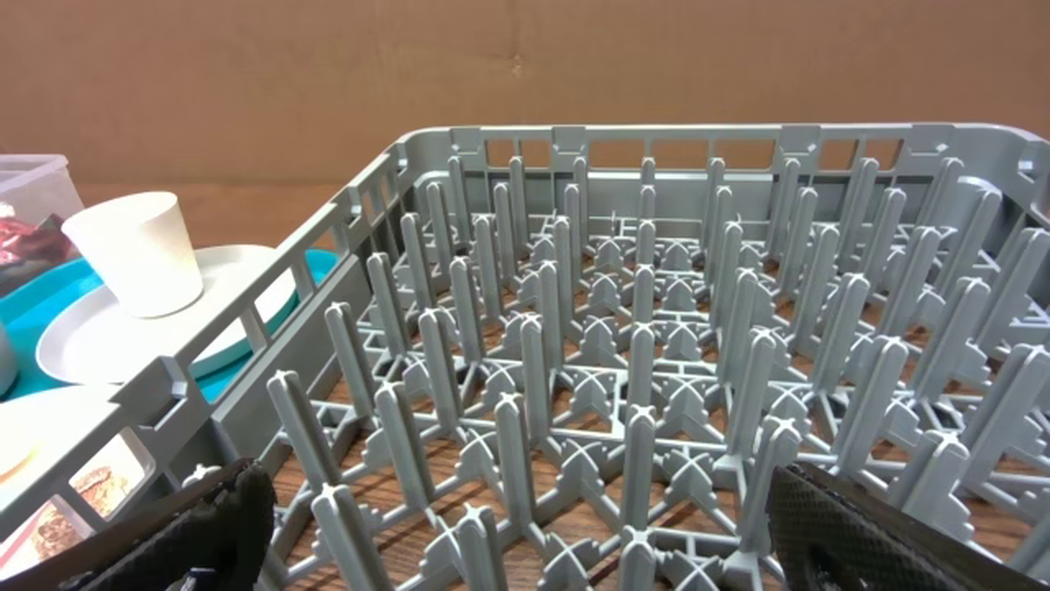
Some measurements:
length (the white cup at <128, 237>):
0.102m
